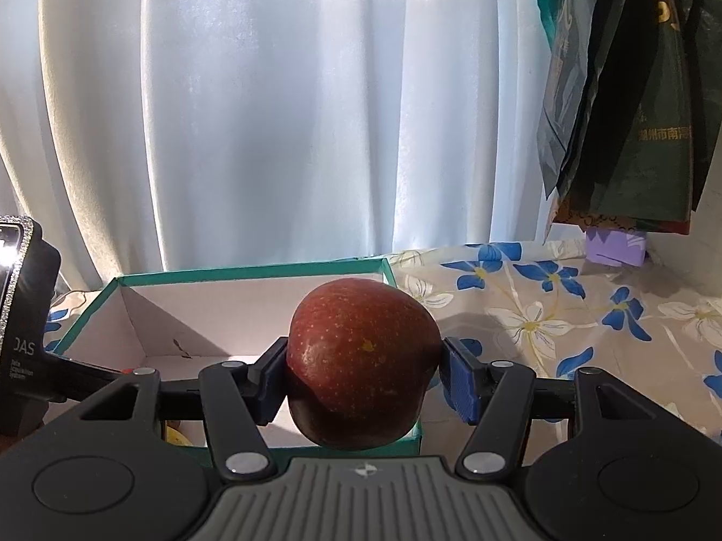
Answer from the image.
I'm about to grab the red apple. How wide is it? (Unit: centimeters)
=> 4.5cm
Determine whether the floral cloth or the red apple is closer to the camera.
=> The red apple
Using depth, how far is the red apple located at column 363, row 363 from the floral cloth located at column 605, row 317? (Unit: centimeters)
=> 42.9cm
